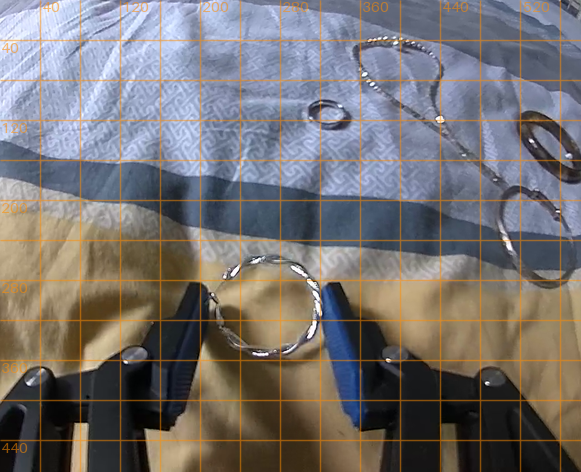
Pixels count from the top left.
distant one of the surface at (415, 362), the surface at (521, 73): surface at (521, 73)
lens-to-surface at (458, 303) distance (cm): 13
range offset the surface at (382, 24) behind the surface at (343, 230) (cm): 10
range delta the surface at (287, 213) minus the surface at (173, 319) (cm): 5
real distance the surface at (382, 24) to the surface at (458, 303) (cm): 24
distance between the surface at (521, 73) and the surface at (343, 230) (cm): 29
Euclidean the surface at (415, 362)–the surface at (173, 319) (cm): 7
